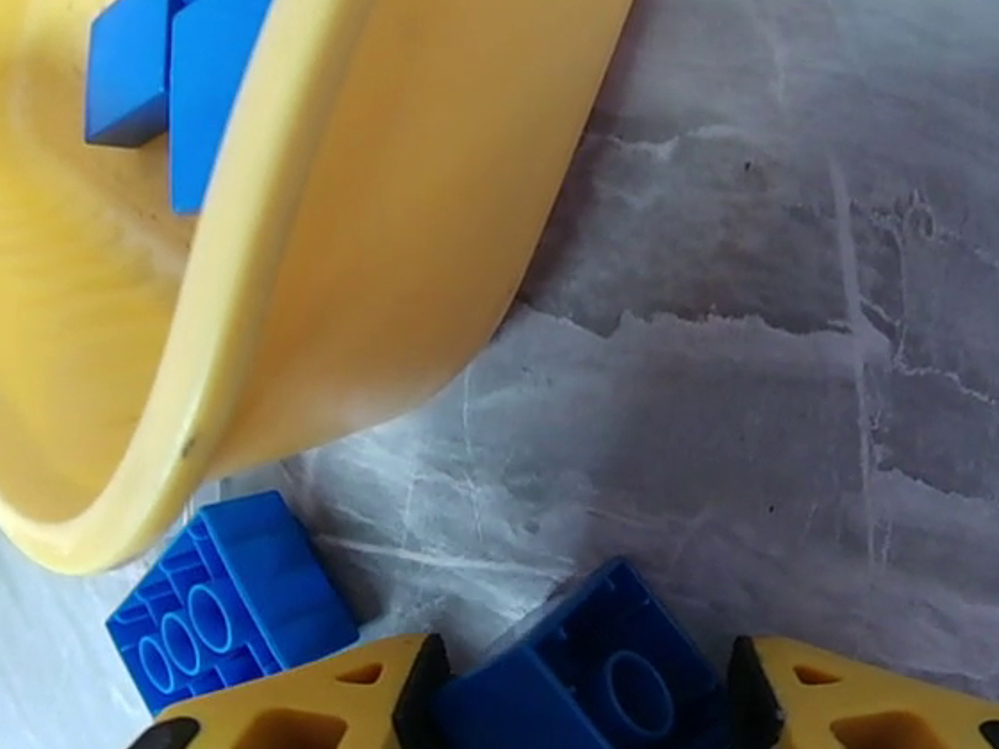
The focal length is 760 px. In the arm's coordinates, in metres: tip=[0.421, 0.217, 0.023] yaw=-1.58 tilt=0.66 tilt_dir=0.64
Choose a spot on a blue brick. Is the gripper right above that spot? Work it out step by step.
Blue brick: pixel (616, 650)
Spot straight below the gripper: (599, 669)
Gap right in the image ≈ 0.003 m
Gap up in the image ≈ 0.005 m
Image right, in the arm's axes = (cos(yaw), sin(yaw)) = (cos(-1.58), sin(-1.58)) = (-0.009, -1.000)
Image up, in the arm's axes = (-sin(yaw), cos(yaw)) = (1.000, -0.009)
Move = gap right × image right + gap up × image up = 0.003 × (-0.009, -1.000) + 0.005 × (1.000, -0.009) = (0.005, -0.003) m
Goal = tip + move = (0.421, 0.217) + (0.005, -0.003) = (0.426, 0.214) m
Distance to move = √(0.005² + (-0.003)²) = 0.006 m
Lined up (within 0.02 m)? 0.006 < 0.02, so yes
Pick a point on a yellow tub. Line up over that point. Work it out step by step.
Yellow tub: pixel (386, 106)
Spot straight below the gripper: (599, 669)
Gap right in the image ≈ 0.001 m
Gap up in the image ≈ 0.062 m
Image right, in the arm's axes = (cos(yaw), sin(yaw)) = (cos(-1.58), sin(-1.58)) = (-0.009, -1.000)
Image up, in the arm's axes = (-sin(yaw), cos(yaw)) = (1.000, -0.009)
Move = gap right × image right + gap up × image up = 0.001 × (-0.009, -1.000) + 0.062 × (1.000, -0.009) = (0.062, -0.002) m
Goal = tip + move = (0.421, 0.217) + (0.062, -0.002) = (0.483, 0.215) m
Distance to move = √(0.062² + (-0.002)²) = 0.062 m
Lined up before the move (within 0.02 m)? 0.062 ≥ 0.02, so no
